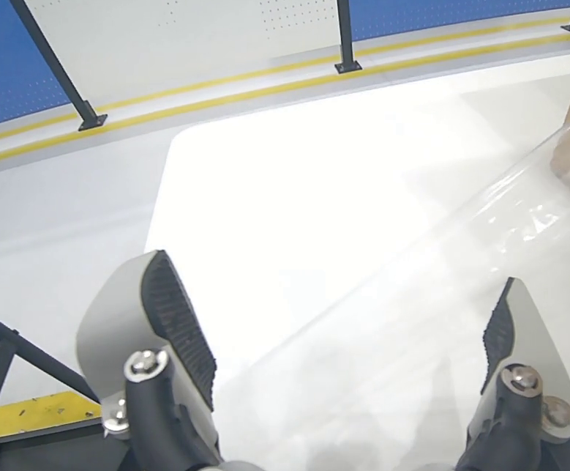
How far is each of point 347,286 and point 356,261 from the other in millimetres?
23

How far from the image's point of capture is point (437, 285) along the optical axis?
0.215 metres

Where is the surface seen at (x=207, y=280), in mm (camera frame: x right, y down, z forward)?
(-56, 33, 263)

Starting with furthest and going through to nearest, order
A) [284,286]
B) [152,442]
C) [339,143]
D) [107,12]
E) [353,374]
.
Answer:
1. [107,12]
2. [339,143]
3. [284,286]
4. [353,374]
5. [152,442]

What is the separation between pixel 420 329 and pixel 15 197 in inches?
80.87

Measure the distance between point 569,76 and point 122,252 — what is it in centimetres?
133.8

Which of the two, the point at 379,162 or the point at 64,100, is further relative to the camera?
the point at 64,100

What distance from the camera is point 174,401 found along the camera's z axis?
82mm

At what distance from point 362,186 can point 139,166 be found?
162.7cm

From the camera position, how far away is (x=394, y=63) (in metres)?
2.003

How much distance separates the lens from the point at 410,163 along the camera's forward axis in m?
0.310

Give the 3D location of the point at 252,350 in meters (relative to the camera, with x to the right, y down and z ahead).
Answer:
(-0.020, 0.070, 0.213)

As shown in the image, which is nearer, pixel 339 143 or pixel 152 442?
pixel 152 442

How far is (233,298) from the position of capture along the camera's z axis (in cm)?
24.5

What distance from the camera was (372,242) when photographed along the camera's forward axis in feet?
0.834

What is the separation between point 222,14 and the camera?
6.180 ft

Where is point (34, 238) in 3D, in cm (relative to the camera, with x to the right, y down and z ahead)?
(-100.0, 1.4, 149.4)

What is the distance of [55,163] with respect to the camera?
191.5 centimetres

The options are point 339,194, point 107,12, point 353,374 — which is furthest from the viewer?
point 107,12

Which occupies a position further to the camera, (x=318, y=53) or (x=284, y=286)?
(x=318, y=53)

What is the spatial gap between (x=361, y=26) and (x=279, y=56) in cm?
47.9

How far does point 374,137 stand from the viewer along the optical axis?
1.152ft

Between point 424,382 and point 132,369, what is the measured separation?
0.151m
